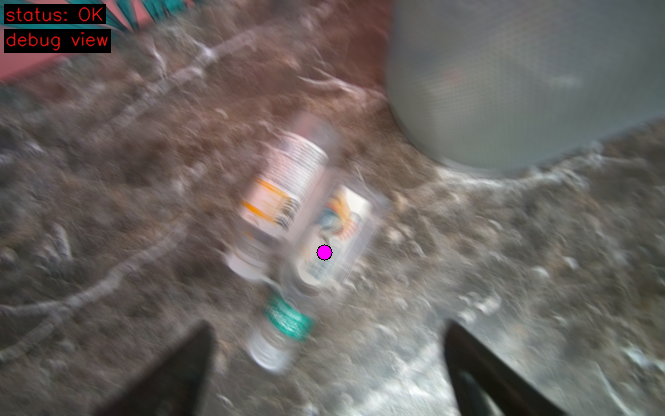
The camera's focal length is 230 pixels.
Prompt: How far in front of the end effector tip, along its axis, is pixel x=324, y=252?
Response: 8.7cm

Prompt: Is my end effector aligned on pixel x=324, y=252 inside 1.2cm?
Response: no

